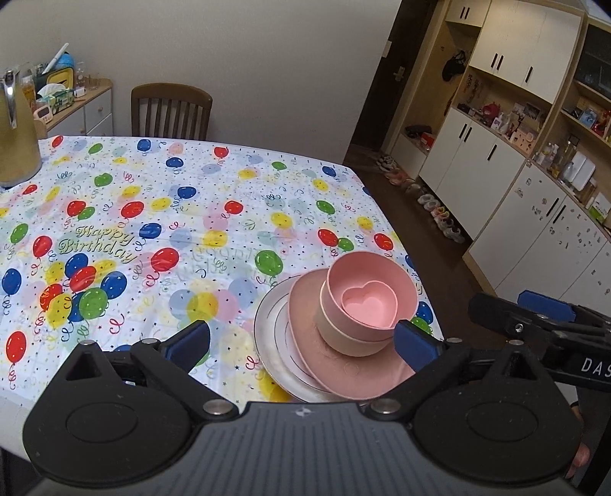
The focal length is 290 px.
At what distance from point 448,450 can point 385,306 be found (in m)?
0.320

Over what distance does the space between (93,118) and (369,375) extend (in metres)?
1.345

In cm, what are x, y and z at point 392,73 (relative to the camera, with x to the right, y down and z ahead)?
(98.5, -198.1, 255.7)

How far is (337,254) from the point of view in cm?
51.2

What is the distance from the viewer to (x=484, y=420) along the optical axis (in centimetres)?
4.7

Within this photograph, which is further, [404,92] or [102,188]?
[404,92]

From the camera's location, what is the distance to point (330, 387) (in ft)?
0.955

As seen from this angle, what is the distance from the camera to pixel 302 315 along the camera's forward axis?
0.361 m

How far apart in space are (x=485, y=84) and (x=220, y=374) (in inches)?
118.10

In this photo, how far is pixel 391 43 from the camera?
2314mm

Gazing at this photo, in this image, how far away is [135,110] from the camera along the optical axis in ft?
3.544

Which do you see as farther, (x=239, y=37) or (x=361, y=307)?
(x=239, y=37)

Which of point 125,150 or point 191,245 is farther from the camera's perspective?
point 125,150

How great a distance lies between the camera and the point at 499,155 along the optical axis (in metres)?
1.663

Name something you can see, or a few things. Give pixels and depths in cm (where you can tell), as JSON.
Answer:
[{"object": "white plate", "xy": [270, 324], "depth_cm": 34.9}, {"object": "gold jug", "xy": [15, 134]}, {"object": "balloon tablecloth", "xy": [172, 229], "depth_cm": 44.8}, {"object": "wooden chair", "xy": [170, 111], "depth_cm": 113.6}, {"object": "small heart-shaped pink bowl", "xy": [369, 307], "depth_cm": 34.8}, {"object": "pink eared plate", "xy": [302, 301], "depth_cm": 37.5}]

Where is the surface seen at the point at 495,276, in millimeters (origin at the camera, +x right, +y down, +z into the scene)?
(1397, 160, 1723)

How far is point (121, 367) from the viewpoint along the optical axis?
0.080 metres

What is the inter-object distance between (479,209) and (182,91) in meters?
2.129
